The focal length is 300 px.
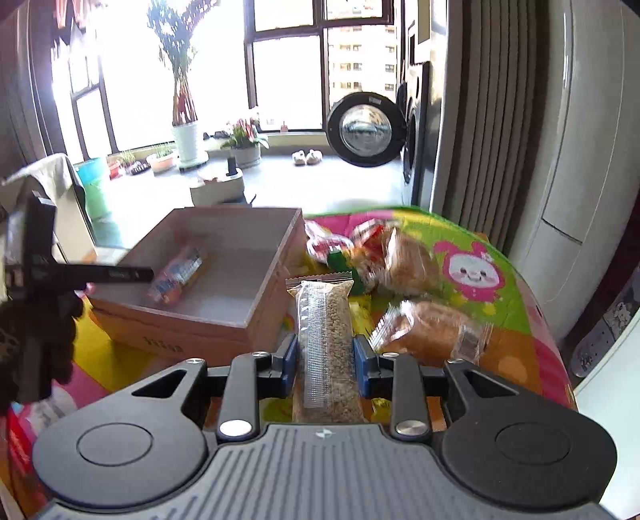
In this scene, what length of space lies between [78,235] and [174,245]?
139.7cm

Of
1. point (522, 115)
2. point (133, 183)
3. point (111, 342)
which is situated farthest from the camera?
point (133, 183)

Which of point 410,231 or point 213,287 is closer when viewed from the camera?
point 213,287

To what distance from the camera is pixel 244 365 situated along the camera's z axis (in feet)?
0.281

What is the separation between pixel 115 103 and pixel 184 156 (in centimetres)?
152.7

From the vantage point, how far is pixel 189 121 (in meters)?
2.256

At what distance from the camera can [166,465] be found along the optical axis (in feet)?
0.134

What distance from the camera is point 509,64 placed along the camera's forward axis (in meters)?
0.556

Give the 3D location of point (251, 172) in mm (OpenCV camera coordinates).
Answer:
(-584, -788, 2250)

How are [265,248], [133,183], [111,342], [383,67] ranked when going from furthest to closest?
[133,183] > [383,67] > [265,248] > [111,342]

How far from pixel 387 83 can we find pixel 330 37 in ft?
2.114

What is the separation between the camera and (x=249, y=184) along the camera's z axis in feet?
6.739

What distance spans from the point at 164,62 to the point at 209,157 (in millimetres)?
1103

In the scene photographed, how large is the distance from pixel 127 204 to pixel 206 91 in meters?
1.353

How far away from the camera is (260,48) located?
2.085m

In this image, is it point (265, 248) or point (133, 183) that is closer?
point (265, 248)

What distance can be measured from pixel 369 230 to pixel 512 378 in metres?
0.243

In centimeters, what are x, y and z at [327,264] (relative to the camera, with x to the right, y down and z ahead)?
(0.4, -0.8, 35.6)

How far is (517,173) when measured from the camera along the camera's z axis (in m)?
0.742

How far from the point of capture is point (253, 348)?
0.738 feet

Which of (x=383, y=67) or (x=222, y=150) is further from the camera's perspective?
(x=222, y=150)

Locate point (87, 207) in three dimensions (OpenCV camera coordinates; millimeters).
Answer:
(-1812, -487, 1709)

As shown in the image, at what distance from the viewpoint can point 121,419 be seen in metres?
0.050
